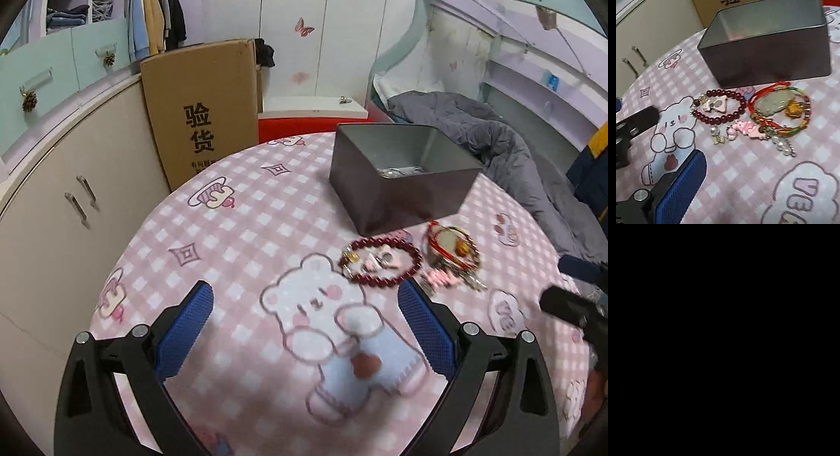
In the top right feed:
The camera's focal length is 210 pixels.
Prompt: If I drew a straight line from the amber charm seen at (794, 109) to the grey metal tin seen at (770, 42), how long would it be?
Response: Estimated: 7.1 centimetres.

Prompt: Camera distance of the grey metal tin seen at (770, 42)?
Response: Roughly 19.5 centimetres from the viewpoint.

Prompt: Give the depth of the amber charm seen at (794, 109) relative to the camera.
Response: Close to 19.7 centimetres.

